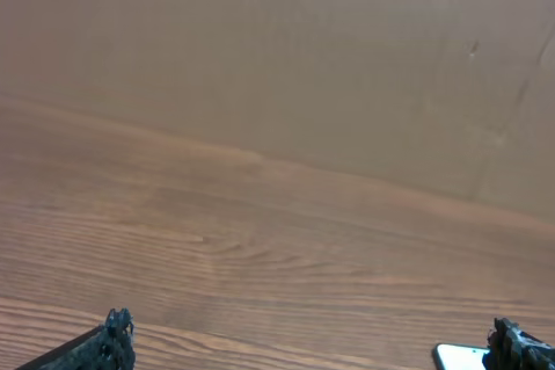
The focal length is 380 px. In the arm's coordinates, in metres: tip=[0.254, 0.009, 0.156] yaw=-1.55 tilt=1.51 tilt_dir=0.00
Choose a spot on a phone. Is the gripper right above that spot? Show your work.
Phone: pixel (459, 364)
Going straight down, the gripper lands: below the picture
Gap right in the picture ≈ 0.167 m
Gap up in the picture ≈ 0.143 m
Picture right, in the arm's axes = (cos(yaw), sin(yaw)) = (cos(-1.55), sin(-1.55)) = (0.021, -1.000)
Picture up, in the arm's axes = (-sin(yaw), cos(yaw)) = (1.000, 0.021)
Move = gap right × picture right + gap up × picture up = 0.167 × (0.021, -1.000) + 0.143 × (1.000, 0.021) = (0.147, -0.164) m
Target = tip + move = (0.254, 0.009) + (0.147, -0.164) = (0.401, -0.155) m
Distance to move = √(0.147² + (-0.164)²) = 0.220 m
Lined up (within 0.02 m)? 0.220 ≥ 0.02, so no
